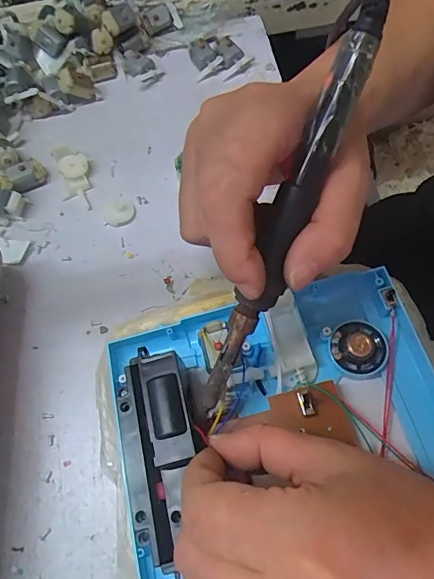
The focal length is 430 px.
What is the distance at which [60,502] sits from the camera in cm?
24.5

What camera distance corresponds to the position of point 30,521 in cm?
24.2

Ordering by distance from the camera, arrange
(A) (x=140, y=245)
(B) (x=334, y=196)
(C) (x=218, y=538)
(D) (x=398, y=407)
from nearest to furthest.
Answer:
(C) (x=218, y=538)
(B) (x=334, y=196)
(D) (x=398, y=407)
(A) (x=140, y=245)

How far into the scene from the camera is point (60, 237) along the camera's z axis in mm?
323

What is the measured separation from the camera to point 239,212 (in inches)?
6.13

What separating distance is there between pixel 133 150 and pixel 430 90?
0.232 meters

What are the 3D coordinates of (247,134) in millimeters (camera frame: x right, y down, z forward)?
(11, -57, 158)

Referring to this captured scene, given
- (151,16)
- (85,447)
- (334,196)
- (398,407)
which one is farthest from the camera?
(151,16)

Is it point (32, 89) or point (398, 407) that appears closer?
point (398, 407)

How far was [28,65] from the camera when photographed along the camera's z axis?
38.0 cm

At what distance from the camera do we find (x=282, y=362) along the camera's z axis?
0.748 feet

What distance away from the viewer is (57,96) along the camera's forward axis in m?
0.367

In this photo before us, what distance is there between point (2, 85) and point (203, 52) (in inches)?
6.87

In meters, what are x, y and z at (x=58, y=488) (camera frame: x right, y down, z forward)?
(-0.091, 0.115, 0.248)

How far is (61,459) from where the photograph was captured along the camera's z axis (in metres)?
0.255

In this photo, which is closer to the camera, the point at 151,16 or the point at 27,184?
the point at 27,184

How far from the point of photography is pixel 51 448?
0.259 metres

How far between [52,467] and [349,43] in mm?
263

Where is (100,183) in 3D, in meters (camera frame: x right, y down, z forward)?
(-0.093, -0.085, 0.342)

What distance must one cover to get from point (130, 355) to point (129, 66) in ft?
0.918

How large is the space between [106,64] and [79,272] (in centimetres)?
20.4

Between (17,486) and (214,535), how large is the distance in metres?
0.159
